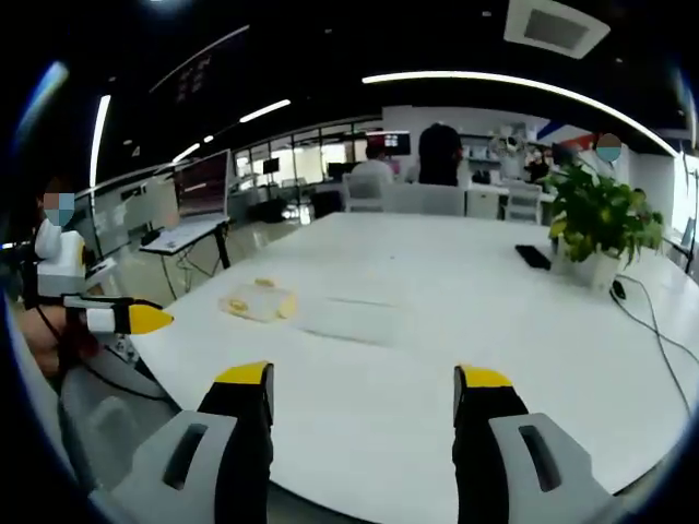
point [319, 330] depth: 0.38 m
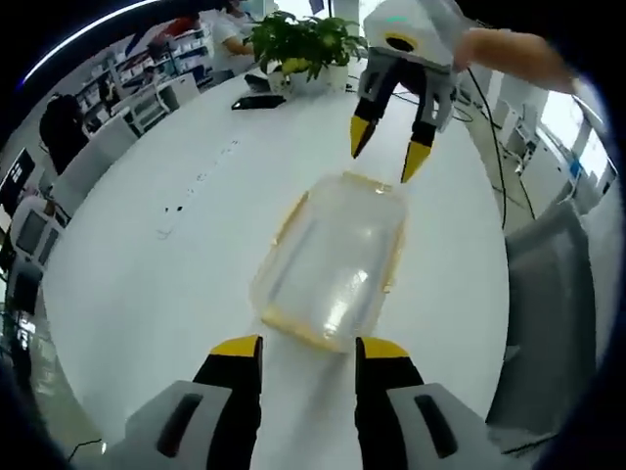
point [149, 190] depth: 0.35 m
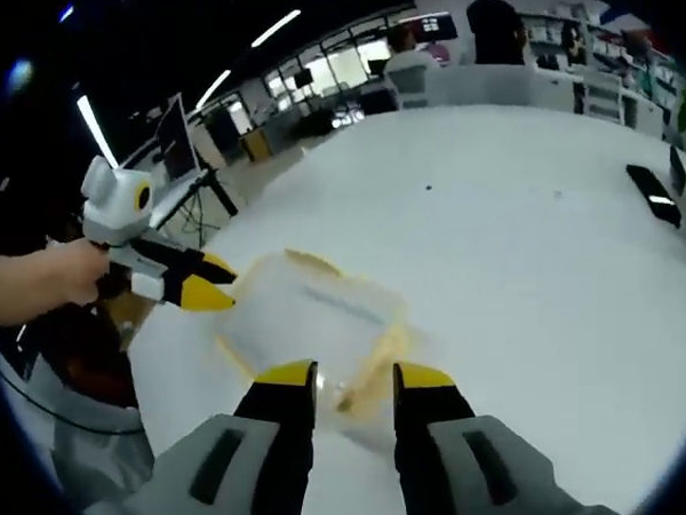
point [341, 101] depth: 4.47 m
